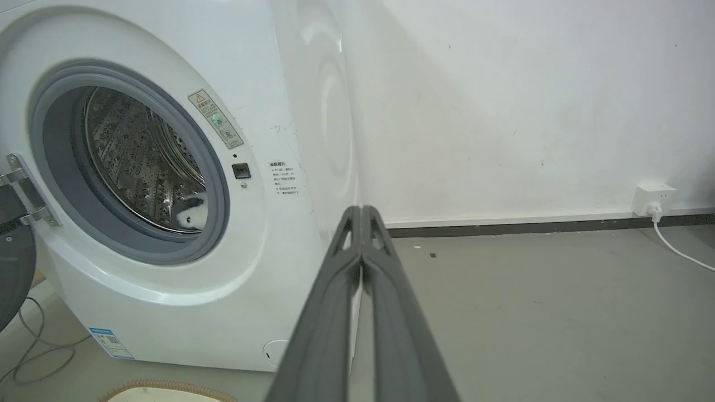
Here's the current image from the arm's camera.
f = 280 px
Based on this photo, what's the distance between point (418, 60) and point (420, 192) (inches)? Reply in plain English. A string stretched from point (418, 60) to point (420, 192) would measure 15.6in.
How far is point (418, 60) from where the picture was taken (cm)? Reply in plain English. The z-distance from the camera to point (418, 60) is 73.1cm.
